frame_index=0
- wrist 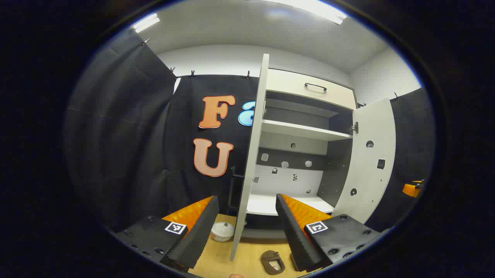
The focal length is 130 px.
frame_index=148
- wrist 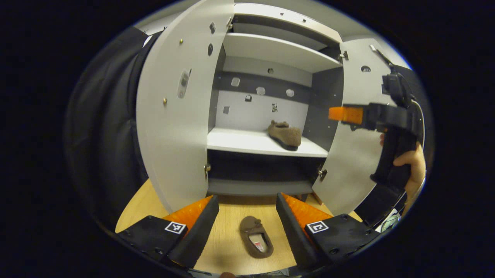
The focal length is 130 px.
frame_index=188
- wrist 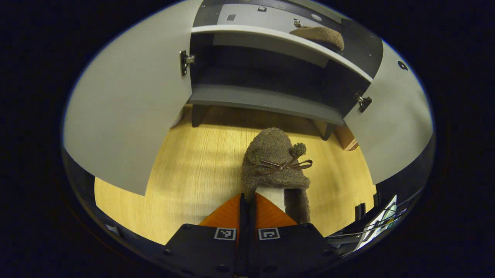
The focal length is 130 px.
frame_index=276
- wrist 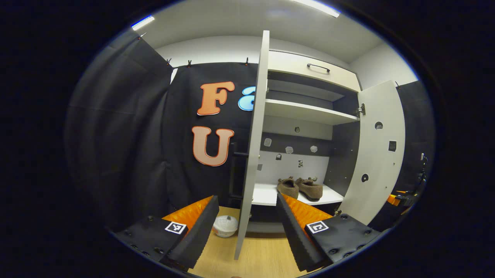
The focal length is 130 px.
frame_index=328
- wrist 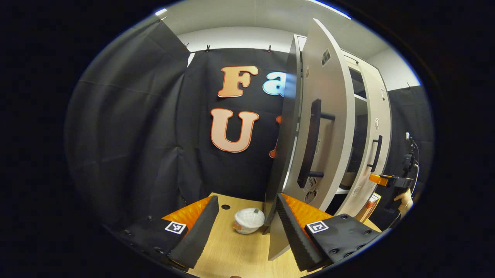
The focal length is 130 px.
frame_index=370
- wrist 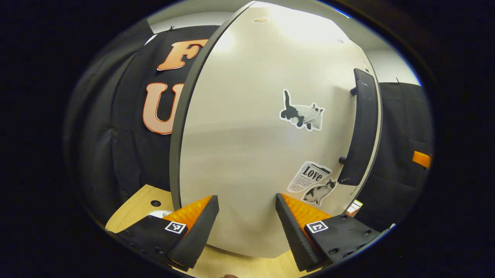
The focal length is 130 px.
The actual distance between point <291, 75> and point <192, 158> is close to 17.8 centimeters.
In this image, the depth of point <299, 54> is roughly 13.0 centimeters.
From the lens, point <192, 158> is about 14.3 centimeters away.
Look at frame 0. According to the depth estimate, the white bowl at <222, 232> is 50.5 centimeters from the camera.
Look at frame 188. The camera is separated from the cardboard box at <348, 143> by 34.5 centimeters.
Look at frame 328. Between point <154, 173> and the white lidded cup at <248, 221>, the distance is 63.9 centimeters.
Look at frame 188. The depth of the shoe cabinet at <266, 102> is 25.7 centimeters.
